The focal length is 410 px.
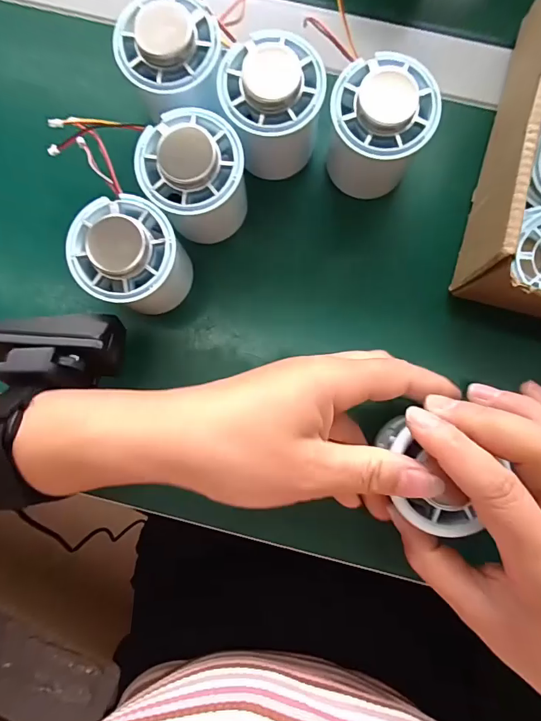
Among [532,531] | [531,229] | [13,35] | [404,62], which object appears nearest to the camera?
[532,531]

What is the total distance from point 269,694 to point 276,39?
33.7 centimetres

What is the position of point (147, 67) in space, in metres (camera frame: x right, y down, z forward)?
(-0.065, -0.154, 0.221)

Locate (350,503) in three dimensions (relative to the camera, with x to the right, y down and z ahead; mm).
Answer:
(45, 81, 231)

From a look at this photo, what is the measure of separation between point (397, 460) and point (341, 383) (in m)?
0.043

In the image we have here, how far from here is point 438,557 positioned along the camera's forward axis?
198 millimetres

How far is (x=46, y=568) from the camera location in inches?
21.18

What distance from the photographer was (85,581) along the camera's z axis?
55.6 centimetres

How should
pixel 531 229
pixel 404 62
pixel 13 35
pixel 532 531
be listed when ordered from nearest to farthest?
1. pixel 532 531
2. pixel 404 62
3. pixel 531 229
4. pixel 13 35

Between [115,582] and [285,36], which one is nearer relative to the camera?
[285,36]

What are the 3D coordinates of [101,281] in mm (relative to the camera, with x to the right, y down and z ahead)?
(-87, -41, 216)

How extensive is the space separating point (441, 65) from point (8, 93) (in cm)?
53.2

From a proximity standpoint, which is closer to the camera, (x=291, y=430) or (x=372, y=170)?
(x=291, y=430)

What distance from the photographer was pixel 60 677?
0.920 m

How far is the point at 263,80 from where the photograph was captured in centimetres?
21.1

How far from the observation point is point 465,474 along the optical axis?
0.553ft

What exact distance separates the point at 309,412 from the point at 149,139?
16.3 cm

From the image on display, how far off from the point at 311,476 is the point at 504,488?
0.252 feet

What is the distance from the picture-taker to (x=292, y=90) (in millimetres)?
212

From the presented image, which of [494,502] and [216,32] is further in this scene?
[216,32]

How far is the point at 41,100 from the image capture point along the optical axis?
57.2 centimetres

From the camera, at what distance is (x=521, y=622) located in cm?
17.0

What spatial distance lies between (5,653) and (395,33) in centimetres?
129.5
